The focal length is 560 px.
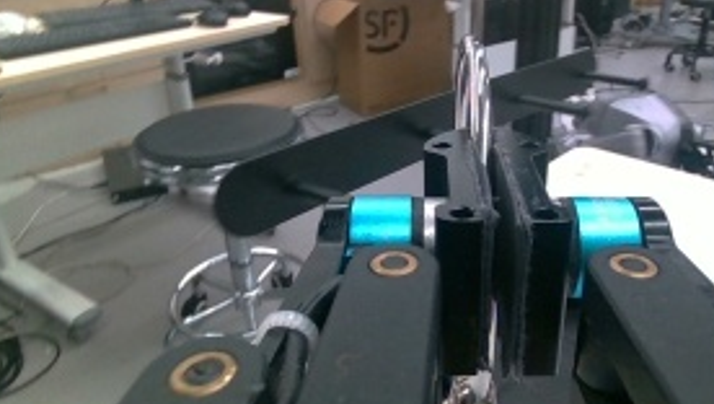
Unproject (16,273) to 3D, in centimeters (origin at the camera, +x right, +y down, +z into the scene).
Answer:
(-85.4, 17.7, 155.3)

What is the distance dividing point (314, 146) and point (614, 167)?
0.54 meters

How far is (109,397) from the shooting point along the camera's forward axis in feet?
4.05

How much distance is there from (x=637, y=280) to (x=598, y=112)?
202.5 centimetres

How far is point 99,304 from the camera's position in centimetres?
150.9

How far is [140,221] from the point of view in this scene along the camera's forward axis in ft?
6.20

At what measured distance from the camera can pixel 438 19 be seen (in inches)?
97.63

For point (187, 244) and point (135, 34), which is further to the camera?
point (187, 244)

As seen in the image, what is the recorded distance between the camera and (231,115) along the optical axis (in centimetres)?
117.2

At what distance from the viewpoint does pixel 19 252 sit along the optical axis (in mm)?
1771

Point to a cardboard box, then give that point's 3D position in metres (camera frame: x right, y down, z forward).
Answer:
(381, 32), at (0.111, -0.731, 2.385)

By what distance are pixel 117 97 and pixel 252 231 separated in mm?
1646

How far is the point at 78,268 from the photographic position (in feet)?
5.49

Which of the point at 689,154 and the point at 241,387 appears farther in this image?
the point at 689,154

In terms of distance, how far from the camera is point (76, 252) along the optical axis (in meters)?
1.75

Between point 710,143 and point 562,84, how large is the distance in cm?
171.7

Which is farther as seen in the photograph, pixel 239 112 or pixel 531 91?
pixel 239 112

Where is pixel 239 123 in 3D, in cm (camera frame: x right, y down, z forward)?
(-22.5, -15.6, 112.9)
